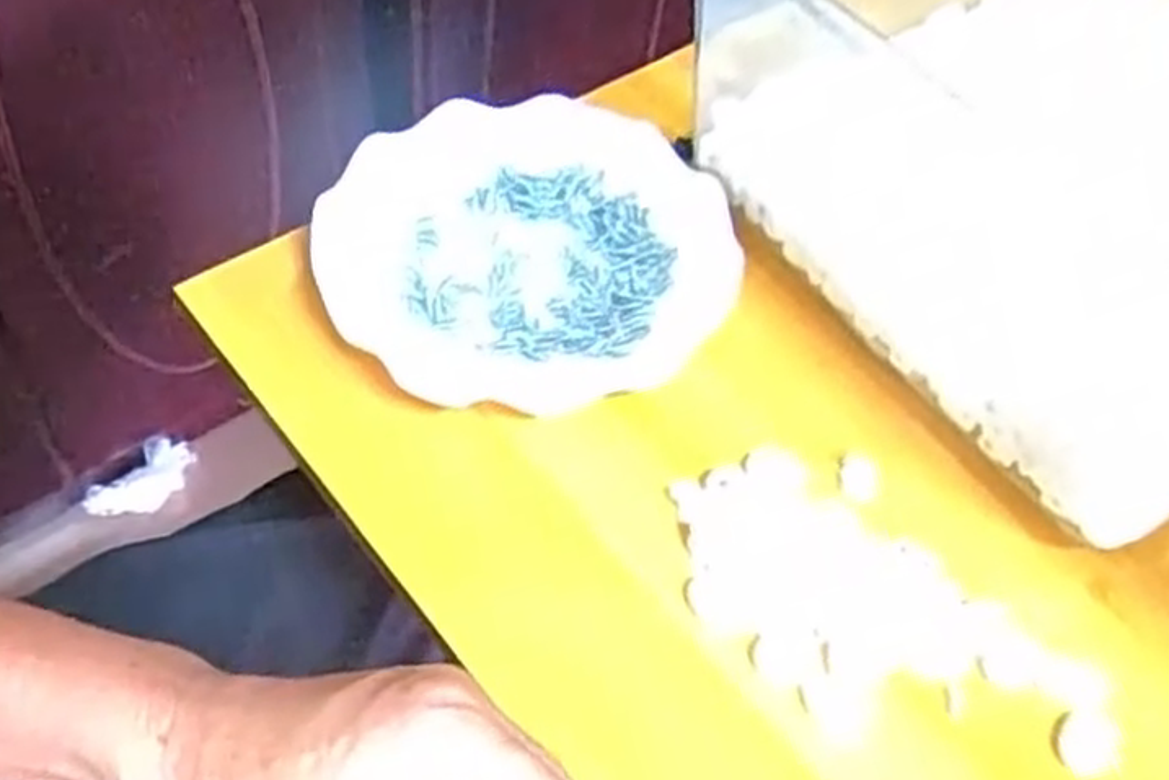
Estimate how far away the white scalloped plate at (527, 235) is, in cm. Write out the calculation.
Opposite edges: (307, 254), (744, 254)
Real size: about 19.7 cm
Size in pixels = 744 - 307 = 437 px
Focal length: about 1160 px
Distance from the camera = focal length * real size / size in pixels = 1160 * 19.7 / 437 = 52.3 cm
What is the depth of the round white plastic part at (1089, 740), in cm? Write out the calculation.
Opposite edges: (1085, 710), (1085, 779)
Real size: about 2.4 cm
Size in pixels = 779 - 710 = 69 px
Distance from the camera = focal length * real size / size in pixels = 1160 * 2.4 / 69 = 40.3 cm
